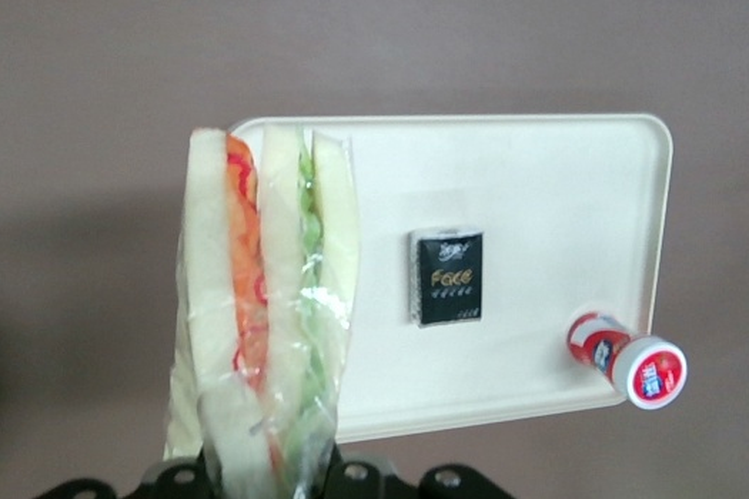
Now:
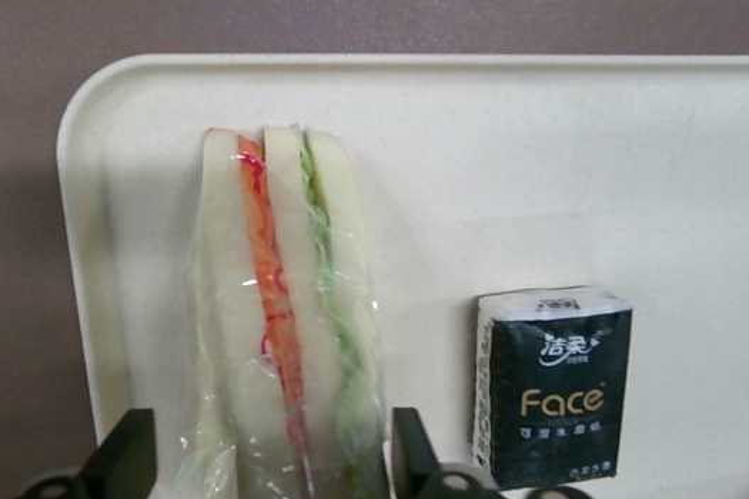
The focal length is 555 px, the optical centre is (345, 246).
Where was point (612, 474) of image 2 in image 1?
[479, 318]
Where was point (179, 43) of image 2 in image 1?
[269, 110]
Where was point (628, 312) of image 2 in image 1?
[480, 234]
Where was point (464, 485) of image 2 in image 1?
on the gripper
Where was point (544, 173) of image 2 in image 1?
[440, 169]
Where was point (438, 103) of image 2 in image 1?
[389, 136]
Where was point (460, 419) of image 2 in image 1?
[404, 296]
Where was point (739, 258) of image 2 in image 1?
[540, 212]
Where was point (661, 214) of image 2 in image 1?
[499, 189]
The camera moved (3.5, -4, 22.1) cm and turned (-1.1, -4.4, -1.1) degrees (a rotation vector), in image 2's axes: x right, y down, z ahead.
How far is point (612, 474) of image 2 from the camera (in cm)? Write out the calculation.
Match in image 1: (479, 318)
Lens distortion: small
Corrected for the turn = (479, 318) rotated by (1.1, 4.4, 1.1) degrees = (523, 312)
Shift in y = 312 - 474 = -162 px
Pixels from centre = 312 - 246 = 66 px
Depth = (focal length · move down - pixels from centre · move ahead) / shift = (555 · (-4) - 66 · 22.1) / (-162) = (-2220 - 1458.6) / (-162) = -3678.6 / (-162) = 22.7 cm
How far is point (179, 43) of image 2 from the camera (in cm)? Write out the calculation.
Match in image 1: (269, 110)
Lens distortion: small
Corrected for the turn = (269, 110) rotated by (1.1, 4.4, 1.1) degrees = (314, 99)
Shift in x = 314 - 179 = 135 px
Pixels from centre = 314 - 345 = -31 px
Depth = (focal length · move right - pixels from centre · move ahead) / shift = (555 · 3.5 - (-31) · 22.1) / 135 = (1942.5 - (-685.1)) / 135 = 2627.6 / 135 = 19.5 cm
